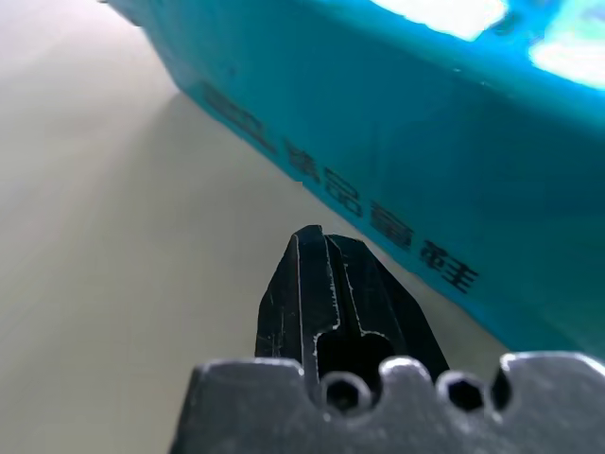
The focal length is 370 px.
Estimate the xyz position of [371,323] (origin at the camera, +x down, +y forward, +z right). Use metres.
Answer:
(0.016, 0.061, 0.012)

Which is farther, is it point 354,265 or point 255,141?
point 255,141

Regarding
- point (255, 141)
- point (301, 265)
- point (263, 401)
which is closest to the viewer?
point (263, 401)

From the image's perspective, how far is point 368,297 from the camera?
2.58 inches

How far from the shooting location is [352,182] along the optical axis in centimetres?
9.8

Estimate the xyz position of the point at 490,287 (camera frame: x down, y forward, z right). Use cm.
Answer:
(1.3, 8.2, 4.3)

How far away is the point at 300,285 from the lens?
0.07 metres

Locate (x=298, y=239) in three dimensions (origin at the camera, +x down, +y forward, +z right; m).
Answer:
(0.003, 0.081, 0.000)

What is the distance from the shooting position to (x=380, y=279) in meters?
0.07

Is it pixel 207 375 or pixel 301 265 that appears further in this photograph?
pixel 301 265

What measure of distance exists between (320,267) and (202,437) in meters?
0.04

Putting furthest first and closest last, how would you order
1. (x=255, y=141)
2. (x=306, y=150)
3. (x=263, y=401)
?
(x=255, y=141), (x=306, y=150), (x=263, y=401)

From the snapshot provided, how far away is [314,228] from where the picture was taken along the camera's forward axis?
8.7 centimetres

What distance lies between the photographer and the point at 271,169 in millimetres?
149

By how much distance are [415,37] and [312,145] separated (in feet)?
0.15

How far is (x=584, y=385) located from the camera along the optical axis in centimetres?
4.8

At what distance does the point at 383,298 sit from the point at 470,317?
0.05 m

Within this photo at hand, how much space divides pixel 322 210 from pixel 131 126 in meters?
0.12

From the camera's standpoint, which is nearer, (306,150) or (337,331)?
(337,331)

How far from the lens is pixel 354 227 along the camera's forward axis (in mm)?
117

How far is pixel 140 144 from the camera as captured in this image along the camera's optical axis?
0.18 metres

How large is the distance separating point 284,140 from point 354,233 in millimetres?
36
